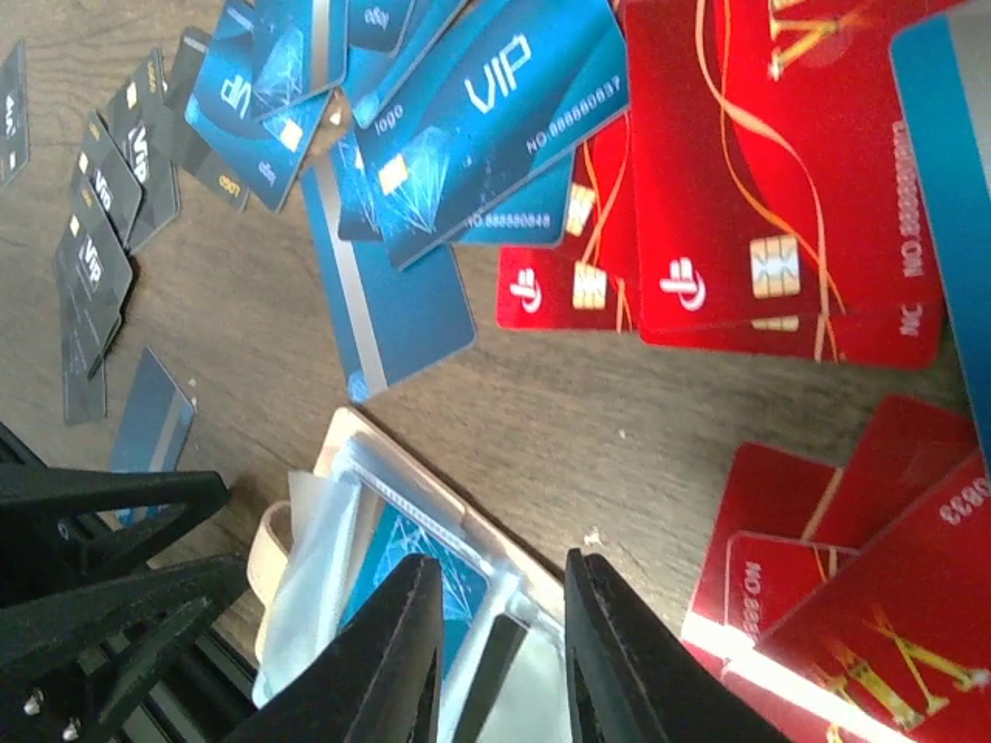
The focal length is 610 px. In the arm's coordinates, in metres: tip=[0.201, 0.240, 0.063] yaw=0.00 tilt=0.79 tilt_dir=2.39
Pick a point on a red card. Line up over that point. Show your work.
Red card: at (779, 208)
Spot straight below the gripper: (637, 537)
Gap right in the picture ≈ 0.032 m
Gap up in the picture ≈ 0.068 m
Picture right, in the arm's axes = (cos(yaw), sin(yaw)) = (cos(0.00), sin(0.00)) = (1.000, 0.000)
Picture up, in the arm's axes = (-sin(yaw), cos(yaw)) = (0.000, 1.000)
Move = gap right × picture right + gap up × picture up = 0.032 × (1.000, 0.000) + 0.068 × (0.000, 1.000) = (0.032, 0.068) m
Goal = tip + move = (0.201, 0.240) + (0.032, 0.068) = (0.233, 0.308) m
Length of the move = √(0.032² + 0.068²) = 0.075 m
Lined up before the move (within 0.02 m)? 0.075 ≥ 0.02, so no
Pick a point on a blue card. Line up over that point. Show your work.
Blue card: at (264, 150)
Spot straight below the gripper: (637, 537)
Gap right in the picture ≈ -0.142 m
Gap up in the picture ≈ 0.124 m
Picture right, in the arm's axes = (cos(yaw), sin(yaw)) = (cos(0.00), sin(0.00)) = (1.000, 0.000)
Picture up, in the arm's axes = (-sin(yaw), cos(yaw)) = (0.000, 1.000)
Move = gap right × picture right + gap up × picture up = -0.142 × (1.000, 0.000) + 0.124 × (0.000, 1.000) = (-0.142, 0.124) m
Goal = tip + move = (0.201, 0.240) + (-0.142, 0.124) = (0.059, 0.364) m
Length of the move = √((-0.142)² + 0.124²) = 0.189 m
Lined up before the move (within 0.02 m)? 0.189 ≥ 0.02, so no
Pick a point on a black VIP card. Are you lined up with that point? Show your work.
Black VIP card: at (132, 109)
Spot straight below the gripper: (637, 537)
Gap right in the picture ≈ -0.254 m
Gap up in the picture ≈ 0.174 m
Picture right, in the arm's axes = (cos(yaw), sin(yaw)) = (cos(0.00), sin(0.00)) = (1.000, 0.000)
Picture up, in the arm's axes = (-sin(yaw), cos(yaw)) = (0.000, 1.000)
Move = gap right × picture right + gap up × picture up = -0.254 × (1.000, 0.000) + 0.174 × (0.000, 1.000) = (-0.254, 0.174) m
Goal = tip + move = (0.201, 0.240) + (-0.254, 0.174) = (-0.053, 0.414) m
Length of the move = √((-0.254)² + 0.174²) = 0.308 m
Lined up (within 0.02 m)? 0.308 ≥ 0.02, so no
